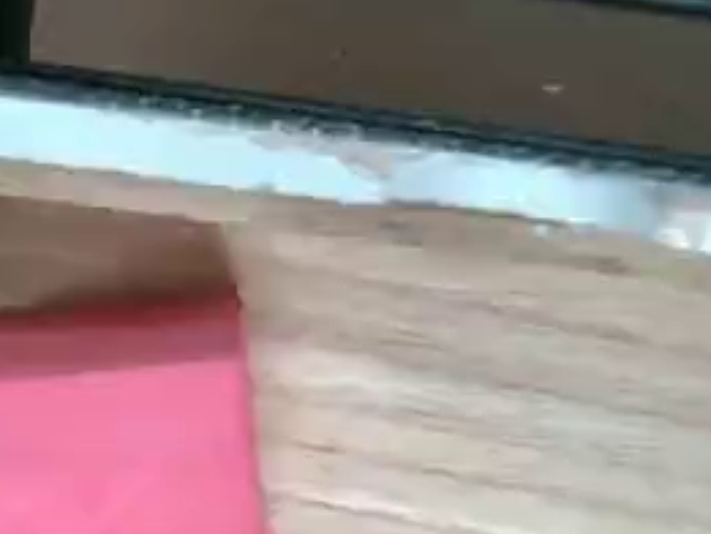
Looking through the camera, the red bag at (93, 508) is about sixteen centimetres away.
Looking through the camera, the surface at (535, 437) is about twenty-three centimetres away.
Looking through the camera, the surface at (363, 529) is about twenty-three centimetres away.
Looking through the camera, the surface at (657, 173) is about seventeen centimetres away.
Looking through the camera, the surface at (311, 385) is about twenty-two centimetres away.
